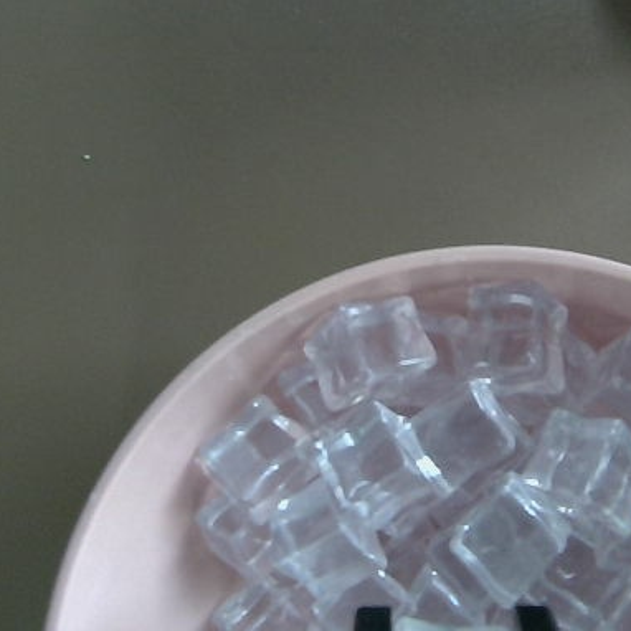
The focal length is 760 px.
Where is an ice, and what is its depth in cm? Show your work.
Position in the image: (369, 346)
Edge pixels: (316, 370), (422, 328)
Span in pixels = √((422 - 316)² + (370 - 328)²) = 114 px
Real span ≈ 2.9 cm
Distance from the camera = focal length · real span / span in pixels = 760 · 2.9 / 114 = 19.3 cm
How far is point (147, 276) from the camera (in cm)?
27.3
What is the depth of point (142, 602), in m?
0.195
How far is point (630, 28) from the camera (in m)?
0.272
